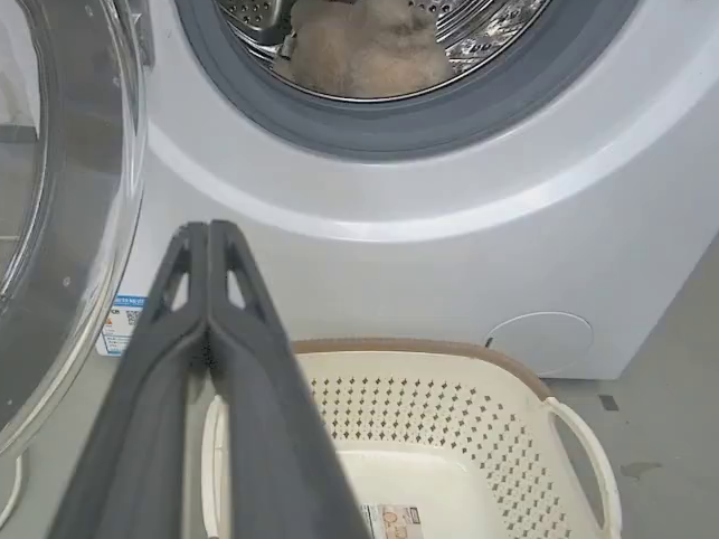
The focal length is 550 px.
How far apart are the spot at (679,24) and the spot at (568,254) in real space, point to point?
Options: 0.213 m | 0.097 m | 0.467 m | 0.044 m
0.213 m
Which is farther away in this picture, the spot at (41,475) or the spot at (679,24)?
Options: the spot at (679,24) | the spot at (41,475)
the spot at (41,475)
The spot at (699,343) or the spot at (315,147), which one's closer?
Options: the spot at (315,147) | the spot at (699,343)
the spot at (315,147)
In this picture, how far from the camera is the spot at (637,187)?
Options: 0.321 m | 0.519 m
0.519 m
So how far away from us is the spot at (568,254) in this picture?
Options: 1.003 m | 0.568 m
0.568 m
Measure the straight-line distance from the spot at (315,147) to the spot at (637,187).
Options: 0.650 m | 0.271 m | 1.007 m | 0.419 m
0.271 m
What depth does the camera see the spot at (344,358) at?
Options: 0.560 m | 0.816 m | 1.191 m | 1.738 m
0.560 m
